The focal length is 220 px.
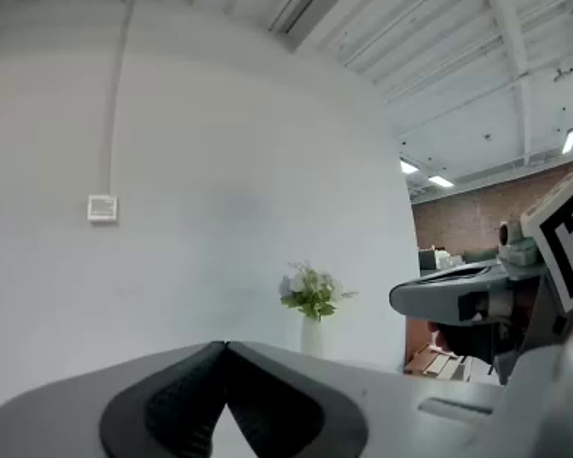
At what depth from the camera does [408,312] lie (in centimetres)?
16.9

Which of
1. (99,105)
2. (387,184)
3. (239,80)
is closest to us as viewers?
(99,105)

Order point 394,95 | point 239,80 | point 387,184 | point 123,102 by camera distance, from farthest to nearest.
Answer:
point 394,95 > point 387,184 > point 239,80 > point 123,102

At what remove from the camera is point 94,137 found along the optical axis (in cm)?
52.9

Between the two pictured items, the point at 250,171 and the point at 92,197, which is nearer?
the point at 92,197

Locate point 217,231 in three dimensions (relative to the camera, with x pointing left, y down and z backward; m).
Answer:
(0.241, 0.007, -0.751)

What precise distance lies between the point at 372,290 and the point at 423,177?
147.58 inches

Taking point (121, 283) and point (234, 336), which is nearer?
point (121, 283)

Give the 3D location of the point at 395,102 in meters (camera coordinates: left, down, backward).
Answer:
(-1.208, -1.307, -2.169)

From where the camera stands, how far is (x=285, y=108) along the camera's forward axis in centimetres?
108.3

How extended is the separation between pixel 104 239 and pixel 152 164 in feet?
1.016

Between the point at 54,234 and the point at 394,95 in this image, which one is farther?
the point at 394,95

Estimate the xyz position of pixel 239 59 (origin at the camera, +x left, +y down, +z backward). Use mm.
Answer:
(194, -902, -985)

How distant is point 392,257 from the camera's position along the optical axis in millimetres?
1420

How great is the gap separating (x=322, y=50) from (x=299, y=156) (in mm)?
1170

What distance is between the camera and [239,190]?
83.4 centimetres

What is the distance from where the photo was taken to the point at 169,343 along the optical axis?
58.2 cm

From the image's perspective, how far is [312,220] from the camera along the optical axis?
3.401 ft

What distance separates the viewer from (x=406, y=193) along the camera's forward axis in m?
1.716

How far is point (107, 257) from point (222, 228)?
0.406 meters

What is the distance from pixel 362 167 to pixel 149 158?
120.8 centimetres

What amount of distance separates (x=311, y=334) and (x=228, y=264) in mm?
363

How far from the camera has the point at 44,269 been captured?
1.265ft
